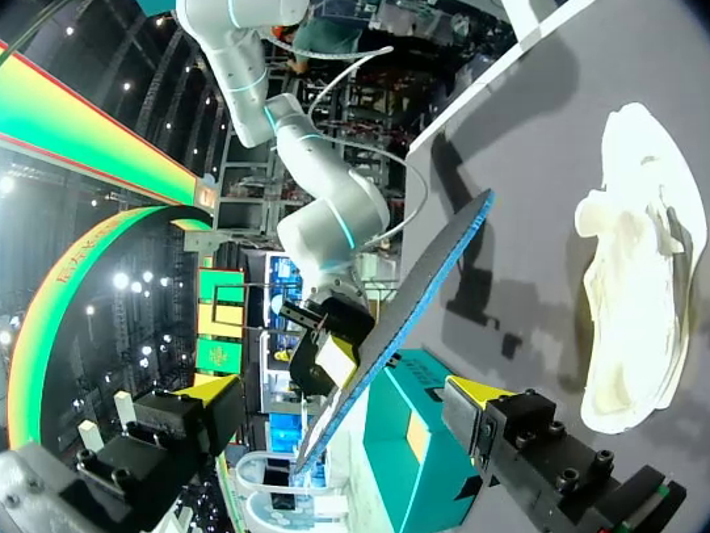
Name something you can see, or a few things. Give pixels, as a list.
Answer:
- insole (404, 322)

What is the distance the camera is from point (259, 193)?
2166 mm

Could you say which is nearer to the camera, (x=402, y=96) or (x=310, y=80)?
(x=310, y=80)

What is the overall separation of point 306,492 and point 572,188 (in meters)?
6.136

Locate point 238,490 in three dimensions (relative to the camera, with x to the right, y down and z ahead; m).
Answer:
(-2.539, 4.752, 4.113)

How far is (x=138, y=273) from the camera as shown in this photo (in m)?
4.159

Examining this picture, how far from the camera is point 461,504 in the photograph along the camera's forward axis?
0.337m

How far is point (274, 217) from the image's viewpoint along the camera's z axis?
86.83 inches

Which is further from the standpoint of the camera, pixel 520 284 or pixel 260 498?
pixel 260 498

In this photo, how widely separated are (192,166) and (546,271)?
21.560 feet

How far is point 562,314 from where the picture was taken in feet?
0.914

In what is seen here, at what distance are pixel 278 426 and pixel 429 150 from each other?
22.779 ft

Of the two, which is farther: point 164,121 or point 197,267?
point 197,267

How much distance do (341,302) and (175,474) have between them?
0.832 feet

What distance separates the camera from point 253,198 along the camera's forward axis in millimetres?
2146

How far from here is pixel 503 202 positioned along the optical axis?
42.2 centimetres

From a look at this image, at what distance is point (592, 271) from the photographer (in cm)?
14.5

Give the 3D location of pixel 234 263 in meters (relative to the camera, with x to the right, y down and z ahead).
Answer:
(-2.747, -0.099, 5.922)
